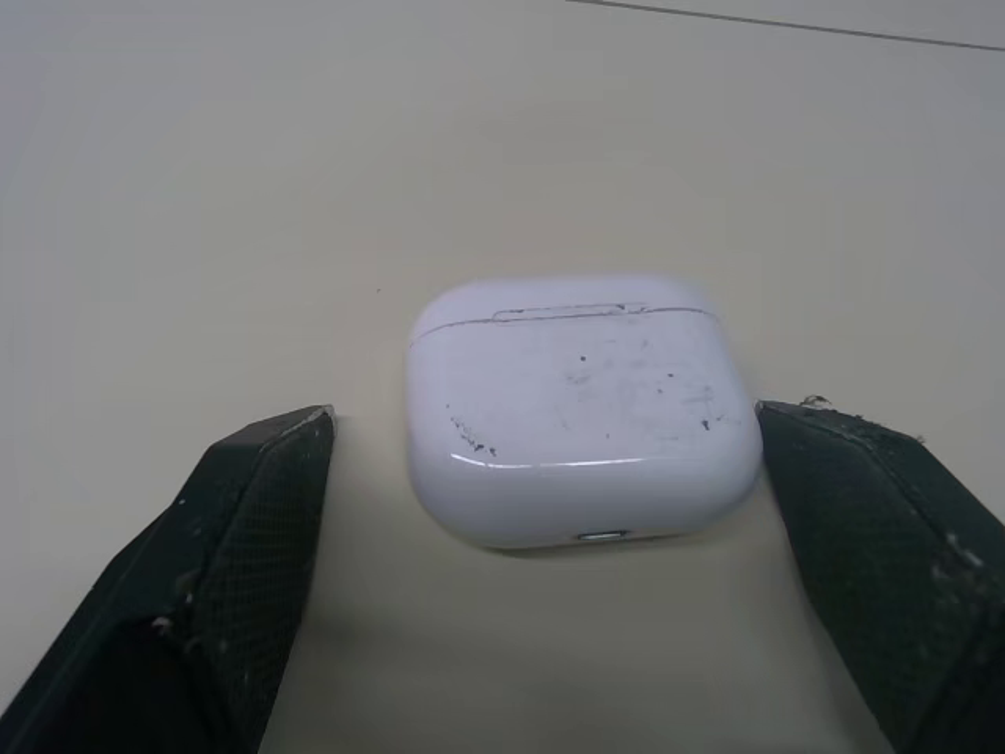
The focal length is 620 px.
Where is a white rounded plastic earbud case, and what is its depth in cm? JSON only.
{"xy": [581, 415], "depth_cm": 8.6}
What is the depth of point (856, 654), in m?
0.073
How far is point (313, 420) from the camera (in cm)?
8.9
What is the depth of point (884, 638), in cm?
6.7
